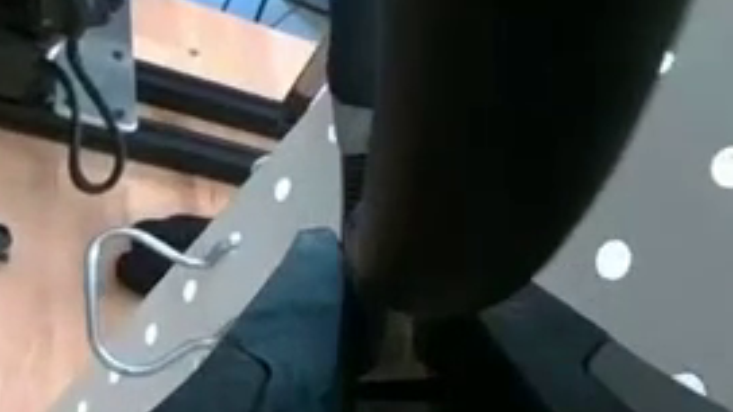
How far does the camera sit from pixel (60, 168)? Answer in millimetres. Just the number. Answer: 489
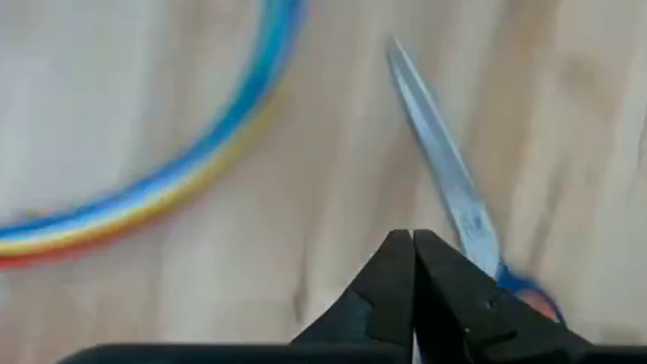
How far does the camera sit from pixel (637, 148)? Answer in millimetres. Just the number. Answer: 220
